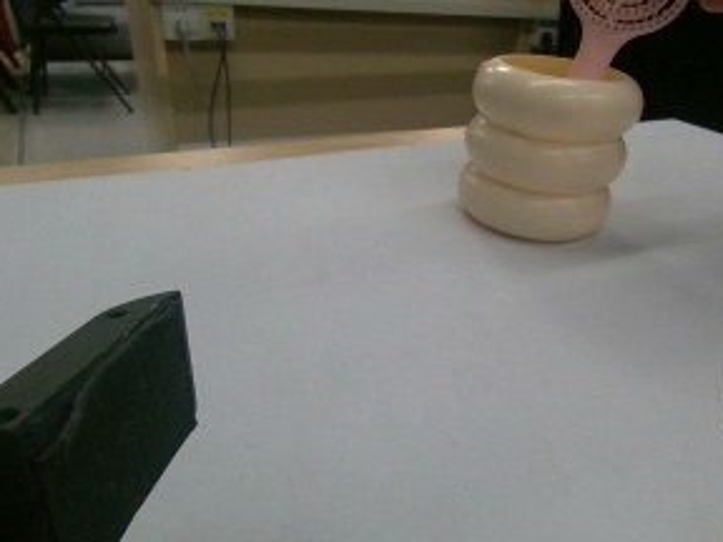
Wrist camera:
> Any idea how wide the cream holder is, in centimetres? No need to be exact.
10 cm
